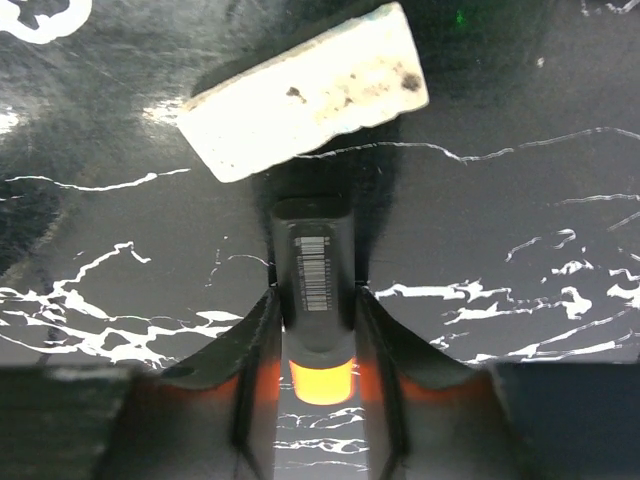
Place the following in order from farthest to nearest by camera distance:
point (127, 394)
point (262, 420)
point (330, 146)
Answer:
point (330, 146) > point (262, 420) > point (127, 394)

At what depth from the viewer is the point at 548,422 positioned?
31 millimetres

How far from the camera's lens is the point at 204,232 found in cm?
12.8

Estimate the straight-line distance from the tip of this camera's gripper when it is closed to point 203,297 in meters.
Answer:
0.045

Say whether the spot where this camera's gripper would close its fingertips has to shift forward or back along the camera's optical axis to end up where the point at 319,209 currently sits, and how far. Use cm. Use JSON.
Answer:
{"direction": "back", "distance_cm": 3.7}

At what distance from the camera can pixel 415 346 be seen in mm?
88

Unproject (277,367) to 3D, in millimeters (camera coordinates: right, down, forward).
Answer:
(-12, 33, 103)

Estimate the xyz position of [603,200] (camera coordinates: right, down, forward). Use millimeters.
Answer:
(86, -13, 119)

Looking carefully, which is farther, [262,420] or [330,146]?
[330,146]

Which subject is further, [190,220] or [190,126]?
[190,220]

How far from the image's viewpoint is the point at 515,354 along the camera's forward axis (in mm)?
181

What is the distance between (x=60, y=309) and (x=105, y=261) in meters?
0.041

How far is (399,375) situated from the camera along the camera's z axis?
6.8 centimetres

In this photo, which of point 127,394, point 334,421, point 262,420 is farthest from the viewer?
point 334,421

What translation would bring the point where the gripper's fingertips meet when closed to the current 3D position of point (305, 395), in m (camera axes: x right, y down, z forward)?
(-0.006, 0.042, 0.010)

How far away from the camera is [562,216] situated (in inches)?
4.85

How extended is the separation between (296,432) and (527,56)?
236 mm

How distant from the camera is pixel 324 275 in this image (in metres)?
0.121

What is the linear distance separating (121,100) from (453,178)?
9.1 centimetres

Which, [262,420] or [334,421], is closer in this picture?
[262,420]

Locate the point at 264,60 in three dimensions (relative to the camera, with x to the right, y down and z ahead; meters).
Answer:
(-0.014, -0.043, 0.090)

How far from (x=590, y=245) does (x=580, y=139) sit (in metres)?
0.046

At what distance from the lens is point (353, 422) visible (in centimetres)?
23.7

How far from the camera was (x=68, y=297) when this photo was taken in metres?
0.153

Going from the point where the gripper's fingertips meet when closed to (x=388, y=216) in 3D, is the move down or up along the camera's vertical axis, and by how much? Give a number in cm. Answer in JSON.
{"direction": "up", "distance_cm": 2.8}

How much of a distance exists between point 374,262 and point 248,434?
0.081 m

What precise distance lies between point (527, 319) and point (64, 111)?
17.6 cm
